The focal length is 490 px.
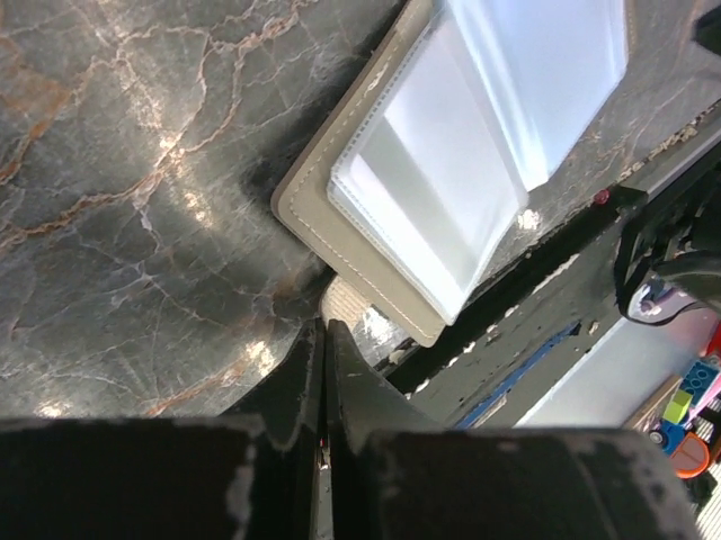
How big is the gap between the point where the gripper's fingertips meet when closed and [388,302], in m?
0.027

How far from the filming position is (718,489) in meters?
3.422

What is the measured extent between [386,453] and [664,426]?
33.93 inches

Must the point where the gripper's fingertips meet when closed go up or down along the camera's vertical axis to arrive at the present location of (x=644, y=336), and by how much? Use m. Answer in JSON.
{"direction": "down", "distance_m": 0.045}

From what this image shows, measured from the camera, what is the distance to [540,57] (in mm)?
167

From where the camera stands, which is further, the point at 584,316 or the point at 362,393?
the point at 584,316

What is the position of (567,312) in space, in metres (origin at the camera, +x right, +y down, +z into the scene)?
(0.128, 0.026, 0.310)

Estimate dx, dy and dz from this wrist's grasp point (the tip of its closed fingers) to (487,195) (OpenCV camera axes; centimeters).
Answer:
(5.6, -4.6, 3.0)

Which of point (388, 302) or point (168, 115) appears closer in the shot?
point (168, 115)

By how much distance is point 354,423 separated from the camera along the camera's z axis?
75 millimetres

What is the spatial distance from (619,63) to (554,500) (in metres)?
0.217

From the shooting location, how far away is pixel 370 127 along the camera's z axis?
132 mm

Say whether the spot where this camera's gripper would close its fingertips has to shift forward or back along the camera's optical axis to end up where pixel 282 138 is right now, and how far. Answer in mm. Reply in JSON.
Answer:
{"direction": "back", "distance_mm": 22}

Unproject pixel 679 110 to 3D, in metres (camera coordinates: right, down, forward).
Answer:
(0.187, -0.094, 0.297)

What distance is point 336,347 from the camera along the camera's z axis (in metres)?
0.118

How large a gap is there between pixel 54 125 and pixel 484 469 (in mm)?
99

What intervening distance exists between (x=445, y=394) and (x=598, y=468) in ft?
0.748

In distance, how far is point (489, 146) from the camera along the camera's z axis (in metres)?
0.169

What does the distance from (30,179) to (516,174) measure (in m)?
0.157

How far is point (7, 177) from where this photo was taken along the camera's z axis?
90 mm

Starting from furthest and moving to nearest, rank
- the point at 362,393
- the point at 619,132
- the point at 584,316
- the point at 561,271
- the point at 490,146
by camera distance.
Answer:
1. the point at 584,316
2. the point at 561,271
3. the point at 619,132
4. the point at 490,146
5. the point at 362,393

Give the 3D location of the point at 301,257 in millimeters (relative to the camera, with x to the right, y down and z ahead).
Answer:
(-18, -4, 148)

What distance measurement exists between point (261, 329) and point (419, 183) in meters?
0.066

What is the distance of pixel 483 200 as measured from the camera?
0.179 meters

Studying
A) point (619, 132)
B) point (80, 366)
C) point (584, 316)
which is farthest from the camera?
point (584, 316)

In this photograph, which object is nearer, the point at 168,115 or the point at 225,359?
the point at 168,115

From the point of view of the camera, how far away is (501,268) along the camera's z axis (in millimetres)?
236
